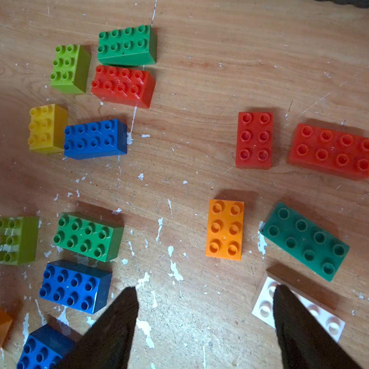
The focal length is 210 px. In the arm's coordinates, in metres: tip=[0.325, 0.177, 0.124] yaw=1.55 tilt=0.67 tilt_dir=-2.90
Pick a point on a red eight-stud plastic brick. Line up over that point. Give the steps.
Red eight-stud plastic brick: at (332, 151)
Spot straight below the gripper: (228, 261)
Error right in the picture ≈ 0.090 m
Error up in the picture ≈ 0.089 m
Picture right, in the arm's axes = (cos(yaw), sin(yaw)) = (cos(1.55), sin(1.55)) = (0.021, 1.000)
Picture up, in the arm's axes = (-sin(yaw), cos(yaw)) = (-1.000, 0.021)
Move = error right * picture right + error up * picture up = 0.090 * (0.021, 1.000) + 0.089 * (-1.000, 0.021) = (-0.087, 0.092) m
Goal = tip + move = (0.325, 0.177) + (-0.087, 0.092) = (0.238, 0.269) m
Distance to move = sqrt((-0.087)^2 + 0.092^2) = 0.127 m
Lined up before moving (within 0.02 m)? 0.127 >= 0.02, so no
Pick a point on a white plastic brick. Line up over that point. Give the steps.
White plastic brick: at (265, 305)
Spot straight below the gripper: (228, 261)
Error right in the picture ≈ 0.030 m
Error up in the picture ≈ -0.029 m
Picture right, in the arm's axes = (cos(yaw), sin(yaw)) = (cos(1.55), sin(1.55)) = (0.021, 1.000)
Picture up, in the arm's axes = (-sin(yaw), cos(yaw)) = (-1.000, 0.021)
Move = error right * picture right + error up * picture up = 0.030 * (0.021, 1.000) + (-0.029) * (-1.000, 0.021) = (0.030, 0.029) m
Goal = tip + move = (0.325, 0.177) + (0.030, 0.029) = (0.355, 0.206) m
Distance to move = sqrt(0.030^2 + 0.029^2) = 0.042 m
Lined up before moving (within 0.02 m)? 0.042 >= 0.02, so no
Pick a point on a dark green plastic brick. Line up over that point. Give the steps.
Dark green plastic brick: at (304, 241)
Spot straight below the gripper: (228, 261)
Error right in the picture ≈ 0.064 m
Error up in the picture ≈ 0.018 m
Picture right, in the arm's axes = (cos(yaw), sin(yaw)) = (cos(1.55), sin(1.55)) = (0.021, 1.000)
Picture up, in the arm's axes = (-sin(yaw), cos(yaw)) = (-1.000, 0.021)
Move = error right * picture right + error up * picture up = 0.064 * (0.021, 1.000) + 0.018 * (-1.000, 0.021) = (-0.017, 0.064) m
Goal = tip + move = (0.325, 0.177) + (-0.017, 0.064) = (0.308, 0.241) m
Distance to move = sqrt((-0.017)^2 + 0.064^2) = 0.066 m
Lined up before moving (within 0.02 m)? 0.066 >= 0.02, so no
